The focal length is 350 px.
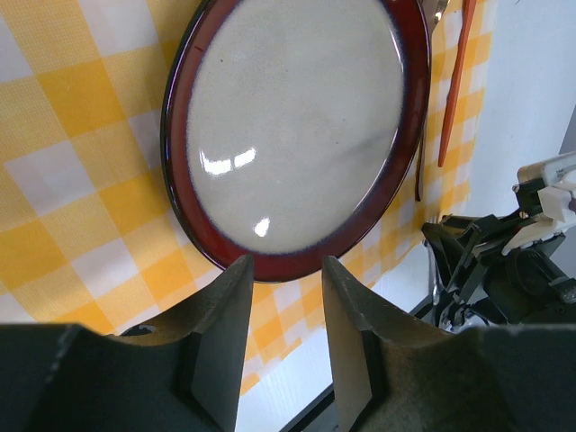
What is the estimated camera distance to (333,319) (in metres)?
0.11

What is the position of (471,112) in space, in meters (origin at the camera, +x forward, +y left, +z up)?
(0.355, -0.184, 0.110)

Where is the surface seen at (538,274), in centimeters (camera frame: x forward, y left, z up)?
(27.8, -19.8, -4.2)

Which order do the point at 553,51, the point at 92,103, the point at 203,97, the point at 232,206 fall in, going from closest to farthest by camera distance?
the point at 92,103
the point at 203,97
the point at 232,206
the point at 553,51

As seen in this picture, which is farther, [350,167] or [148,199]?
[350,167]

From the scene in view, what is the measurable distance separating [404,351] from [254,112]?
16.9 centimetres

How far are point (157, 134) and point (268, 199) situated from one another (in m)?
0.08

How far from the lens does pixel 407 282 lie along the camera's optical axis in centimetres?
43.5

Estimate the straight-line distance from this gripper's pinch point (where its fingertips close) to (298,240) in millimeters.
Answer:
107

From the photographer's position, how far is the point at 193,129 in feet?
0.57

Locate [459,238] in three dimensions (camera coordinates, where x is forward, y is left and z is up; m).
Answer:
(0.320, -0.154, -0.015)

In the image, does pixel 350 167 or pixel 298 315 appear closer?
pixel 350 167

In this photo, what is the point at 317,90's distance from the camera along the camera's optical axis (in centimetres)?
21.1

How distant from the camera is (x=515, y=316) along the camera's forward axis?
28.2cm

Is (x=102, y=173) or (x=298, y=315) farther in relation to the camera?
(x=298, y=315)

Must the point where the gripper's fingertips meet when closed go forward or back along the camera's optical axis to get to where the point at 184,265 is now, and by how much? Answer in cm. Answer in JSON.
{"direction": "forward", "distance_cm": 6.2}

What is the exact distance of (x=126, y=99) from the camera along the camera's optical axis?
15.6 centimetres

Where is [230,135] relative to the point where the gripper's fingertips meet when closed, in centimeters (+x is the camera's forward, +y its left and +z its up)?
(3.8, 3.0, 6.3)

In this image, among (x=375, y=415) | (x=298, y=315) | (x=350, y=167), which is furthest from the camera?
(x=298, y=315)

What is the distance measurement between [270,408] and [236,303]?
0.29 metres

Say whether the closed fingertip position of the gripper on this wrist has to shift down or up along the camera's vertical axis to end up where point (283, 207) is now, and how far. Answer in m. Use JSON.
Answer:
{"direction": "up", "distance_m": 0.026}

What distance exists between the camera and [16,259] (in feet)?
0.50

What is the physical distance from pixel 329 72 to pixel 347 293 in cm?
15.8

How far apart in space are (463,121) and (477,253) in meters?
0.14

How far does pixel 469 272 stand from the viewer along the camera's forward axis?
316 millimetres

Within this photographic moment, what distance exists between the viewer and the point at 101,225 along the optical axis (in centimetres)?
17.1

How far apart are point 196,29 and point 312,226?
15.3 centimetres
